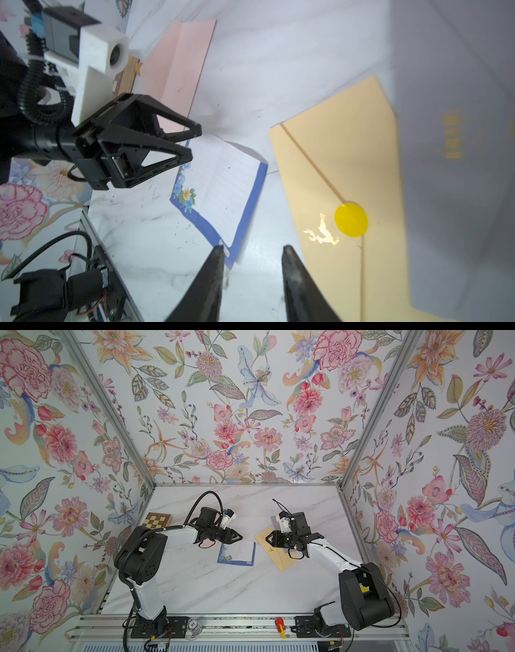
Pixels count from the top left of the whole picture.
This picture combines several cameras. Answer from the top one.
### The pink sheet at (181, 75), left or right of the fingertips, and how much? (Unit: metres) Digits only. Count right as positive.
-0.134

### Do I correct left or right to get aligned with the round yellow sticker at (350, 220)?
right

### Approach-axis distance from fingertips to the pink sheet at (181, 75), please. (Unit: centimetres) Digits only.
29.7

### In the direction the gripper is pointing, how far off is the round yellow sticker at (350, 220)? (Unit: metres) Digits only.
0.053

